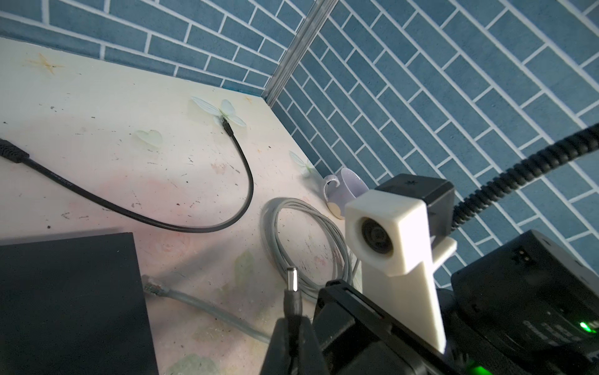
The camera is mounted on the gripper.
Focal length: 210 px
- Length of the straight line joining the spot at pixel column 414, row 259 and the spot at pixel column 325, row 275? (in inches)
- Close to 11.9 inches.
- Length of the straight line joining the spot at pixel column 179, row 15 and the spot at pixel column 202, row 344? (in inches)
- Close to 19.3 inches.
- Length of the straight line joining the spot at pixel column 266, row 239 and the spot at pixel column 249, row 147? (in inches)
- Close to 8.0 inches.
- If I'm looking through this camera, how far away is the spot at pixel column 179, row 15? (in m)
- Close to 0.377 metres.
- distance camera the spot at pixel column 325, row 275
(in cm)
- Around 37.3 centimetres.
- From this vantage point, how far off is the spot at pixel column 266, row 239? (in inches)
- Roughly 13.1 inches from the viewpoint.
